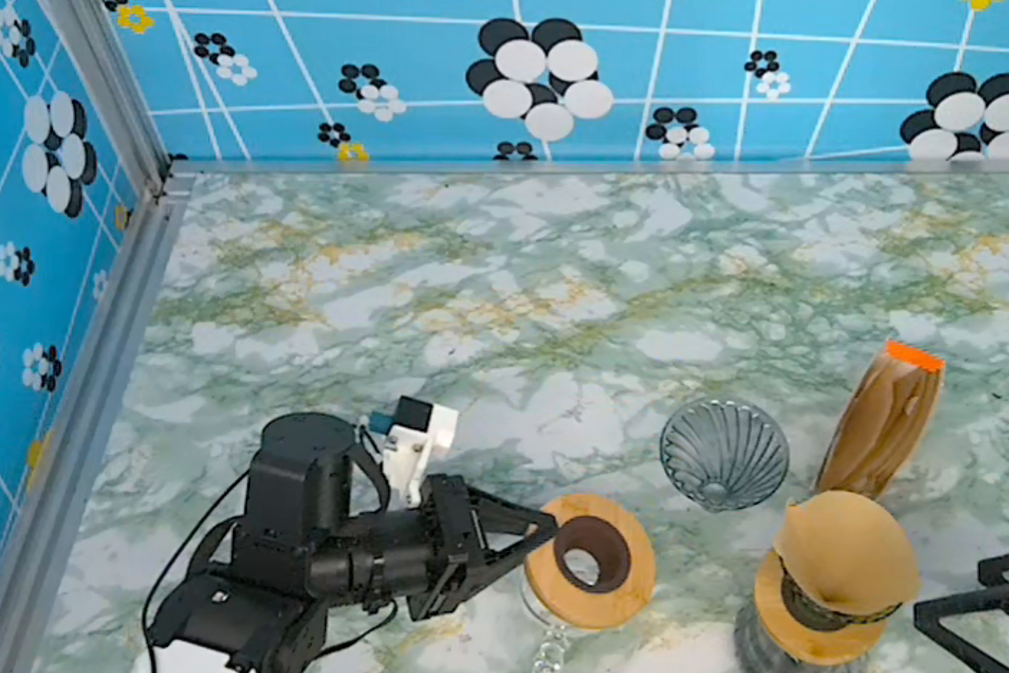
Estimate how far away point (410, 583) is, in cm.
69.4
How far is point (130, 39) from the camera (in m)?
1.130
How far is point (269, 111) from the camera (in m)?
1.212
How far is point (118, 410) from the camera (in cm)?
103.6
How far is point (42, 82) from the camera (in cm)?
105.3
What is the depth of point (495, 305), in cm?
110.5
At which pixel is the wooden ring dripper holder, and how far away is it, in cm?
(815, 639), 78.1 cm
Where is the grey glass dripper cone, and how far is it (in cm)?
(719, 453), 95.2 cm
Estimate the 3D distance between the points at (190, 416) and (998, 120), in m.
0.933
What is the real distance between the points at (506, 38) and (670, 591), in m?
0.599
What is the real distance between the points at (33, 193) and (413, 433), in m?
0.537
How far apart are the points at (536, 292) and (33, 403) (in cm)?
51.1
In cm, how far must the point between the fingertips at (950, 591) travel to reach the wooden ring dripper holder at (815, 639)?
16.5
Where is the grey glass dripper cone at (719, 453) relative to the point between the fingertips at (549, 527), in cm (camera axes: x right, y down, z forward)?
14.5, -2.0, 18.3
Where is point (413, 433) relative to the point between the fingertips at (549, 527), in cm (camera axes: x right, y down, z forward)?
-9.7, -7.0, -1.2
